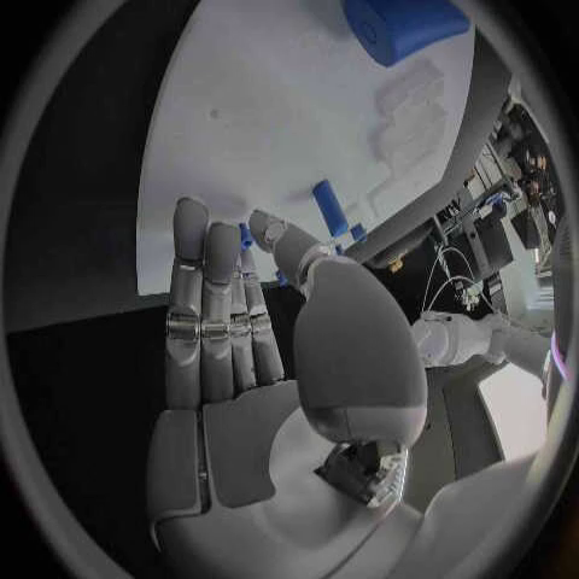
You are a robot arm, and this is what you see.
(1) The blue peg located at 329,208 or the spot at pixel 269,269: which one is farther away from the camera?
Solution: The spot at pixel 269,269.
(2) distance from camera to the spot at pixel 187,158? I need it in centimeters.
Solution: 7.3 centimeters.
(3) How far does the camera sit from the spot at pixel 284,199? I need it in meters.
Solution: 0.146 meters.
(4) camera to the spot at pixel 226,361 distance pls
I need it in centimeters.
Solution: 8.5 centimeters.
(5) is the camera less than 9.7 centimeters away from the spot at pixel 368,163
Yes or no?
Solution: No.
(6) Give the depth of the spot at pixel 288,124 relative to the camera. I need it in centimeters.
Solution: 8.2 centimeters.
